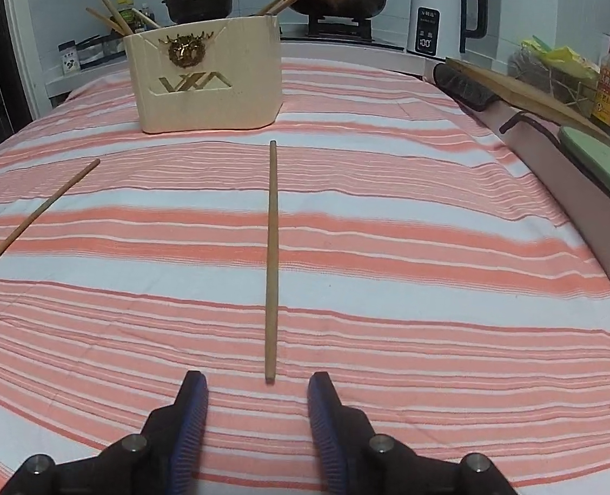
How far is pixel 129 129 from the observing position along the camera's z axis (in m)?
0.364

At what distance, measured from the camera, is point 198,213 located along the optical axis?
21.2cm

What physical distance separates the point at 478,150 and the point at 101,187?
0.369 meters

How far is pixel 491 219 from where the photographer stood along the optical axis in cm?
22.3

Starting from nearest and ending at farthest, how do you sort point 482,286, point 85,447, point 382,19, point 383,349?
1. point 85,447
2. point 383,349
3. point 482,286
4. point 382,19

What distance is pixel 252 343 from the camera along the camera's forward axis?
0.450ft

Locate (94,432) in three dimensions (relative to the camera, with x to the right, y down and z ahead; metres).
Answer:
(-0.081, 0.071, 0.096)

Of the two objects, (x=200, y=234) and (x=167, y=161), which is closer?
(x=200, y=234)

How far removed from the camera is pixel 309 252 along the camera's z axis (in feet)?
0.608

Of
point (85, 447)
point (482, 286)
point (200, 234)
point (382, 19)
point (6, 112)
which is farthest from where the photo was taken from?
point (382, 19)

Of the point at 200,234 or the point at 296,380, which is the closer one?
the point at 296,380

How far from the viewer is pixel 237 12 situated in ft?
3.466

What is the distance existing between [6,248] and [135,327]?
0.165 meters

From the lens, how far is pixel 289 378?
12.5cm

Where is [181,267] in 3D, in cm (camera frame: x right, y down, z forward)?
(-6.7, 1.0, 17.2)

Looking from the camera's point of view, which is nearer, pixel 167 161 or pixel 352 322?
pixel 352 322

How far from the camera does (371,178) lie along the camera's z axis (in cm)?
25.6

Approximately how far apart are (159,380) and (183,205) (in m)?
0.134

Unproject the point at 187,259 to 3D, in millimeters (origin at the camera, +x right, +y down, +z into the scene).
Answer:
(-65, 6, 177)

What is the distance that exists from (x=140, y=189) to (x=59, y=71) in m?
0.937

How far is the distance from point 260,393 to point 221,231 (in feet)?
0.354

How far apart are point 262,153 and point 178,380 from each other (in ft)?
0.705

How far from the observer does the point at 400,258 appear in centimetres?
18.5
